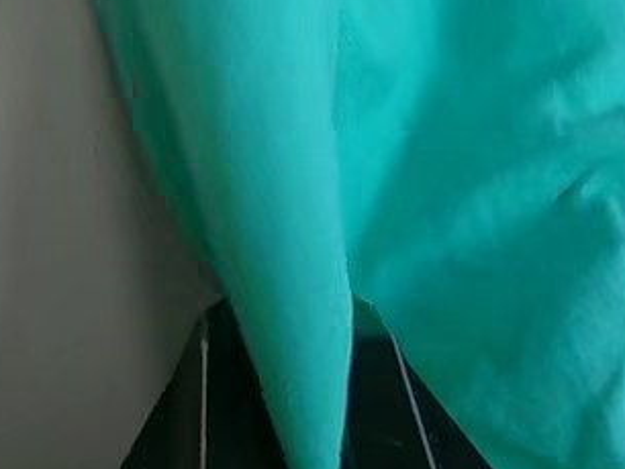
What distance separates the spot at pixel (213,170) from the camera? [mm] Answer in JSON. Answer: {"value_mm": 74}
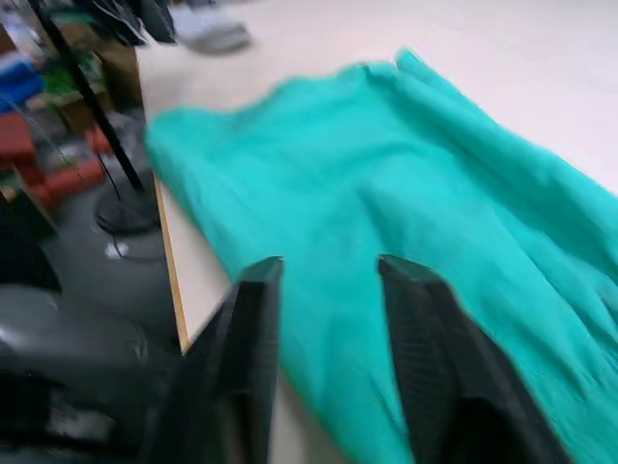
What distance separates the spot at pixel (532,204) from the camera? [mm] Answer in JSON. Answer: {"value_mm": 214}
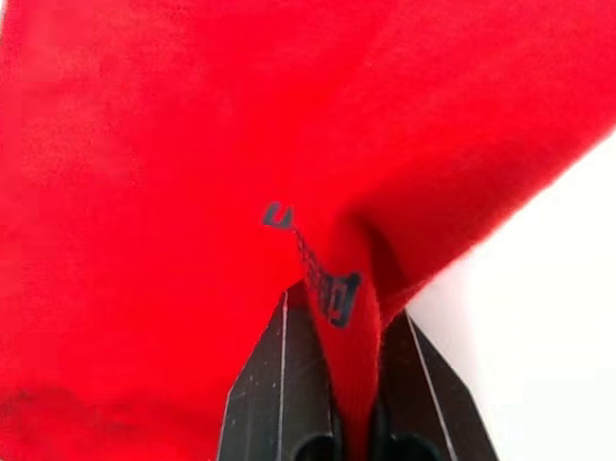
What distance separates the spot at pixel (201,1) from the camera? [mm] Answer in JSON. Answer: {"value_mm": 124}
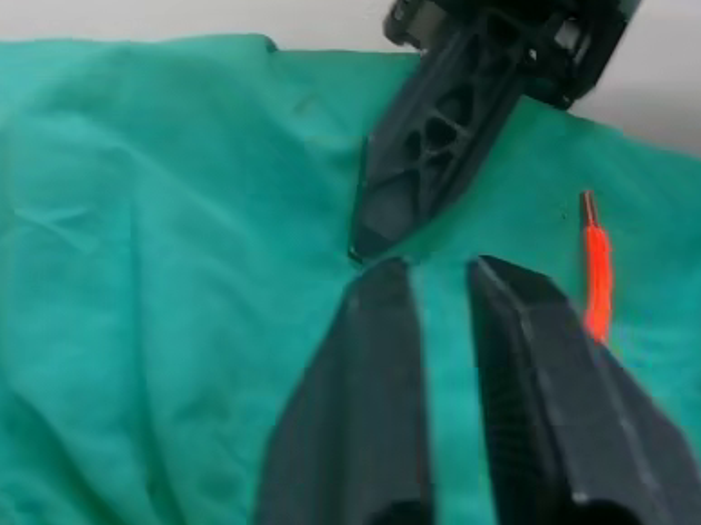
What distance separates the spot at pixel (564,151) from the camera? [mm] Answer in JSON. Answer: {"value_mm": 198}
